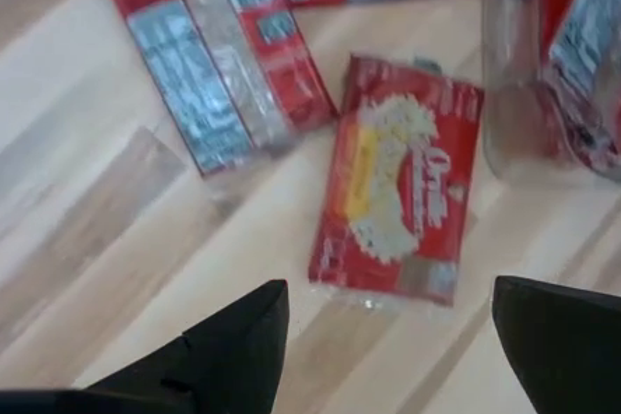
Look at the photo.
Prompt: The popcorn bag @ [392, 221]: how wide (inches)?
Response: 4.1 inches.

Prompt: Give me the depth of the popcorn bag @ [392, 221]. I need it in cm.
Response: 33.0 centimetres.

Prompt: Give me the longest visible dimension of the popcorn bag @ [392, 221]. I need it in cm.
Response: 17.0 centimetres.

